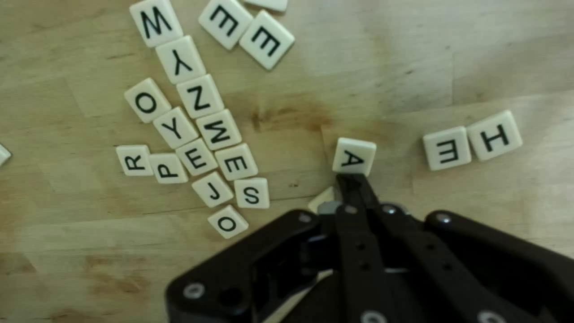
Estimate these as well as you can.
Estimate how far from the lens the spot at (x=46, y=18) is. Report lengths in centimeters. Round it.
From the lens, the spot at (x=46, y=18) is about 16 cm away.
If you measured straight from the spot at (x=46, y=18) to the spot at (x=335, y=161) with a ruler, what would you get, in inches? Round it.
The direct distance between the spot at (x=46, y=18) and the spot at (x=335, y=161) works out to 6 in.
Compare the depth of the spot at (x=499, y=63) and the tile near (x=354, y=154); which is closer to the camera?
Of the tile near (x=354, y=154) and the spot at (x=499, y=63), the one nearer the lens is the spot at (x=499, y=63).
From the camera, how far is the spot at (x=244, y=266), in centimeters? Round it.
The range from the camera to the spot at (x=244, y=266) is 9 cm.
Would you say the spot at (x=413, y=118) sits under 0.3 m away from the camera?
Yes
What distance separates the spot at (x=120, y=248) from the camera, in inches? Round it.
The range from the camera to the spot at (x=120, y=248) is 9 in.
